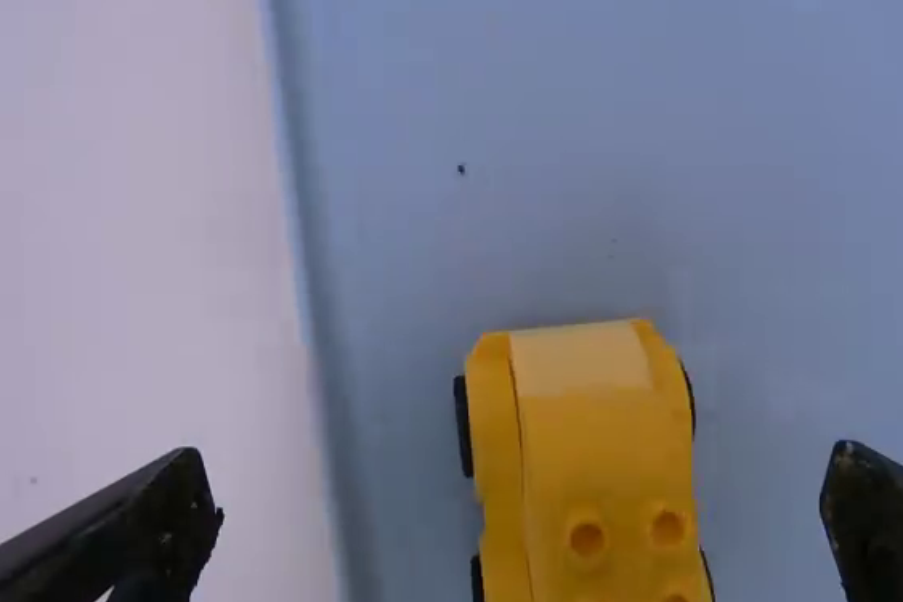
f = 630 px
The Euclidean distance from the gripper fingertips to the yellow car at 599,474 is 34 mm.
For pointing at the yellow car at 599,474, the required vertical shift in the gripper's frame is down.
